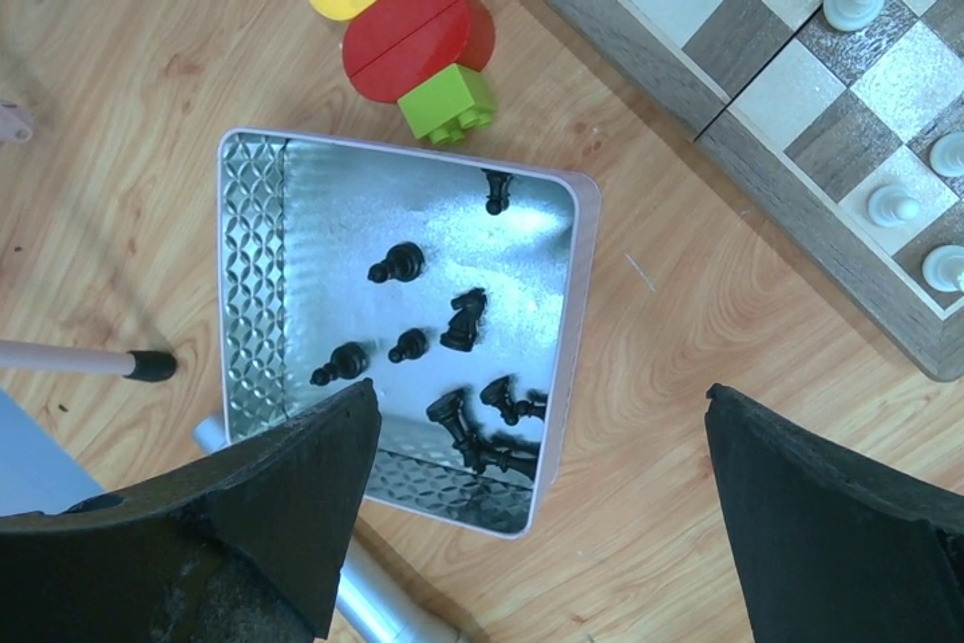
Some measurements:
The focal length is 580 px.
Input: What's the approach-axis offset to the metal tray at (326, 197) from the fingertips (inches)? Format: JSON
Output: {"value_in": 6.5}
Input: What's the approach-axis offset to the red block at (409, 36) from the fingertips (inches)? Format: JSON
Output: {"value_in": 6.6}
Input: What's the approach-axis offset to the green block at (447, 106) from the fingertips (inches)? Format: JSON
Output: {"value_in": 5.9}
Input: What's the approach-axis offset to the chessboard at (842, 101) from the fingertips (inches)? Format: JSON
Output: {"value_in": 4.8}
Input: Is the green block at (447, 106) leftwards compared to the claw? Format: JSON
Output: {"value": true}
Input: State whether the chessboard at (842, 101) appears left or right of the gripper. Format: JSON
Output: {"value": "right"}
